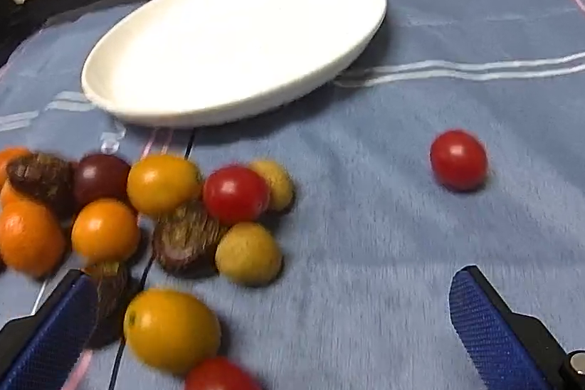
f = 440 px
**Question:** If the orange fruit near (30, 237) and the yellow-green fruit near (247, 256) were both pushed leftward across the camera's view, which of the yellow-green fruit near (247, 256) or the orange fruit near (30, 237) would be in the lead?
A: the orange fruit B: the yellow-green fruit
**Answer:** A: the orange fruit

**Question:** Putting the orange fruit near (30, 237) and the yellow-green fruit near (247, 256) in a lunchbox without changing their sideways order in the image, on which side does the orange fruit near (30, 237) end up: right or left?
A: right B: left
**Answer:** B: left

